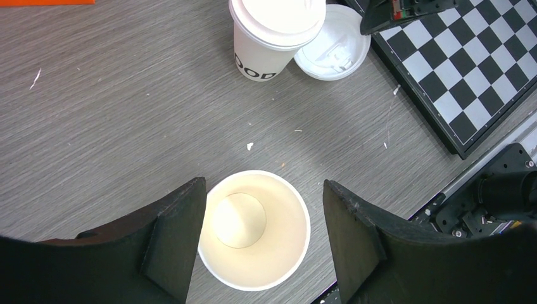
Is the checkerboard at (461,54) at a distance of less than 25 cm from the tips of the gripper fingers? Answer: Nope
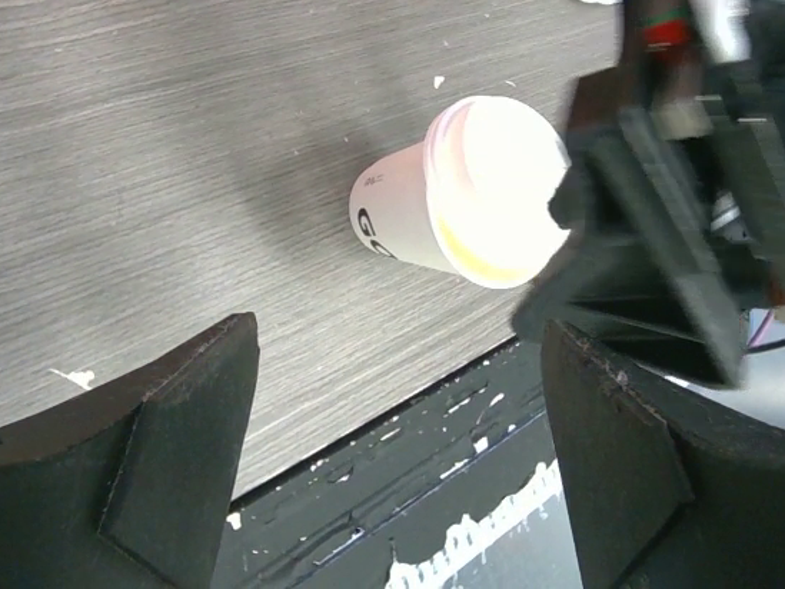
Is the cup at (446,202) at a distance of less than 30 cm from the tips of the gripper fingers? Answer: Yep
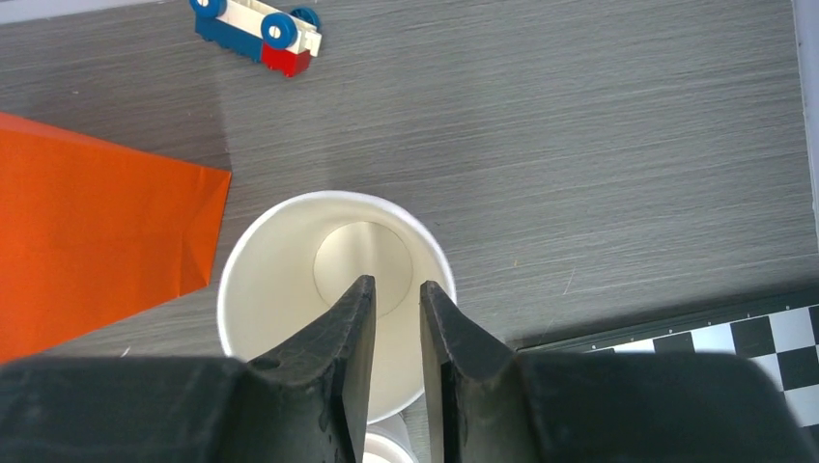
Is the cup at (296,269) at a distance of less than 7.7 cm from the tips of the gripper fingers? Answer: Nope
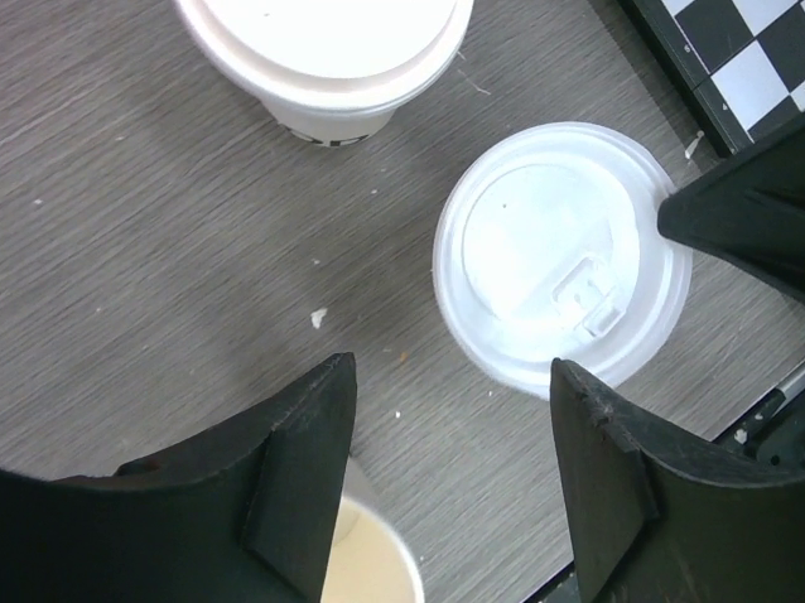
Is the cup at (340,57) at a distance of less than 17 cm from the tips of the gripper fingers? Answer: Yep
